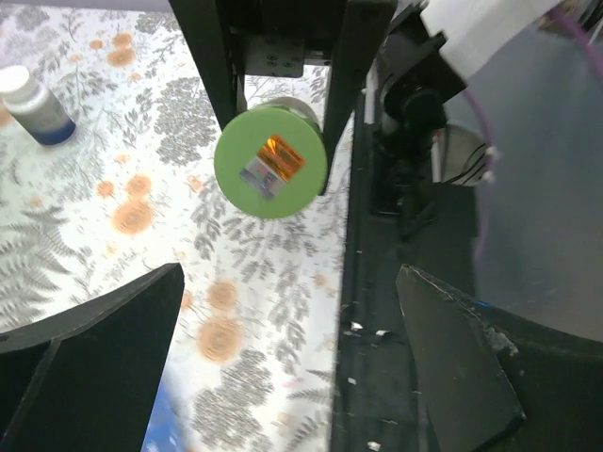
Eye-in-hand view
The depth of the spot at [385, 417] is 0.311 meters.
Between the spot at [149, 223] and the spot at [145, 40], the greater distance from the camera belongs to the spot at [145, 40].
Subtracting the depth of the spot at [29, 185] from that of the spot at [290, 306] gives -0.077 meters.
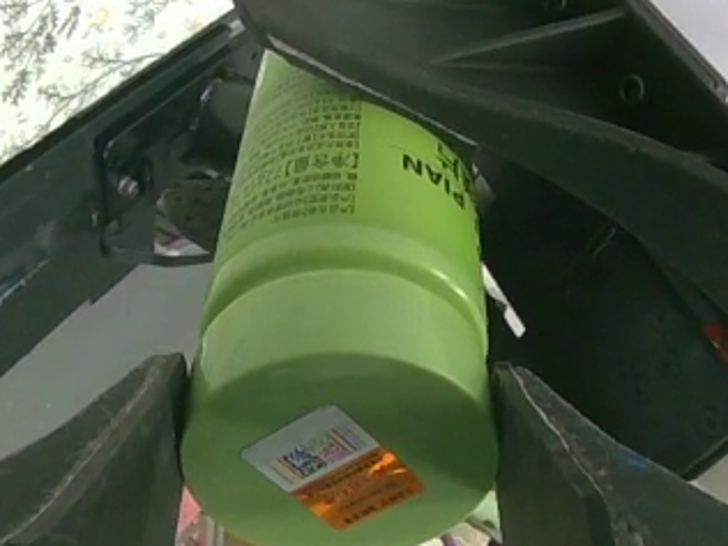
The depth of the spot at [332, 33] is 0.168 meters.
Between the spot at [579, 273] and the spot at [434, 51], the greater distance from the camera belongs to the spot at [579, 273].
